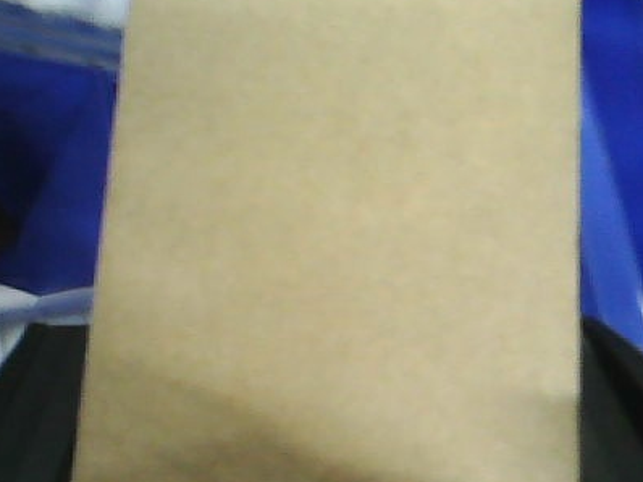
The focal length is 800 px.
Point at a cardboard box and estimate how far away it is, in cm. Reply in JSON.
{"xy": [341, 165], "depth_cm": 8.9}
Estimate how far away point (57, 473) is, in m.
0.080
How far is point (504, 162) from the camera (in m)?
0.089
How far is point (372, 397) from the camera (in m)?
0.085
